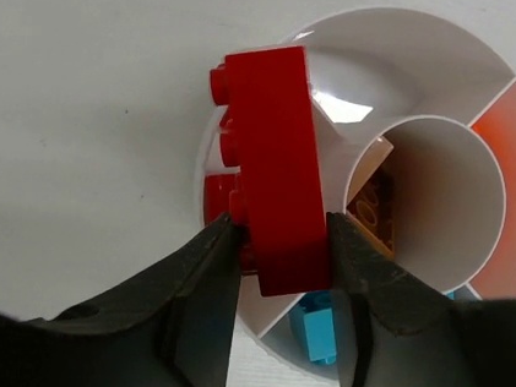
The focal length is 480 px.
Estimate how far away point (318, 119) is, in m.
0.179
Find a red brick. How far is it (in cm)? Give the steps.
Position in the image: (278, 163)
Edge pixels: (255, 52), (287, 293)
Size in pixels = sqrt((287 - 255)^2 + (293 - 52)^2) = 243 px
True size ≈ 6.8 cm
Distance = focal length * true size / size in pixels = 480 * 6.8 / 243 = 13.4 cm
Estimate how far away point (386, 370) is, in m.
0.062
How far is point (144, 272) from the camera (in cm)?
9.5
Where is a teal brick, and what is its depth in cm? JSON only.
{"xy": [315, 332], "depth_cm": 18.2}
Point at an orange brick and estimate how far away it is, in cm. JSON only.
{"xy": [373, 210], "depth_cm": 21.3}
